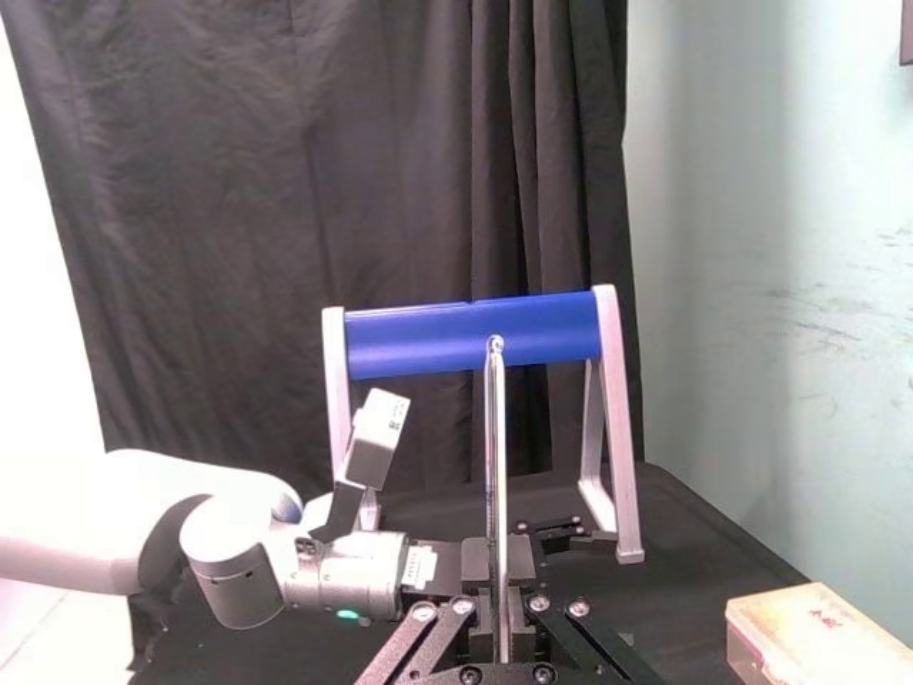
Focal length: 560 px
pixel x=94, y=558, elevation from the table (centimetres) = 15.1
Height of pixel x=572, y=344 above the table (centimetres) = 22.3
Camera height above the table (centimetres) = 35.2
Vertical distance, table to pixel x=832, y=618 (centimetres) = 5.5
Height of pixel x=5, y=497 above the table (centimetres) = 19.1
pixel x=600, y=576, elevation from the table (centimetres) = 0.0
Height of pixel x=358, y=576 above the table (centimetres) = 13.4
